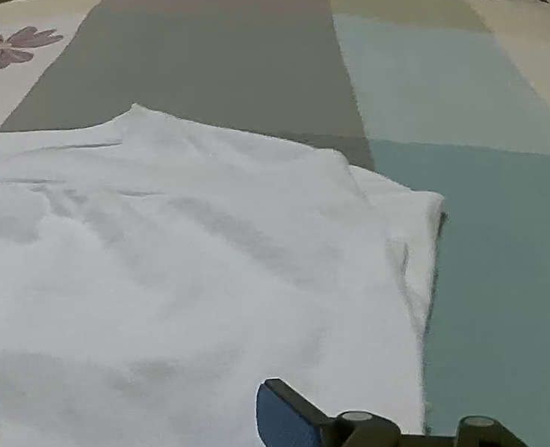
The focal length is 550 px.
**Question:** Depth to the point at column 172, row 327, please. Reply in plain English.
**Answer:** The range from the camera to the point at column 172, row 327 is 20.9 cm.

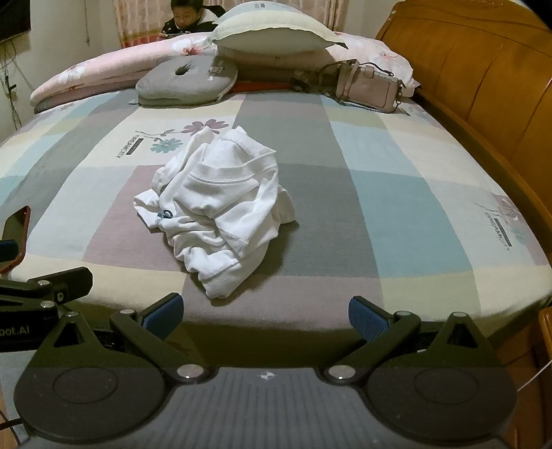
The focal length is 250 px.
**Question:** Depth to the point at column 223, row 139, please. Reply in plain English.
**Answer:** The range from the camera to the point at column 223, row 139 is 29.2 cm.

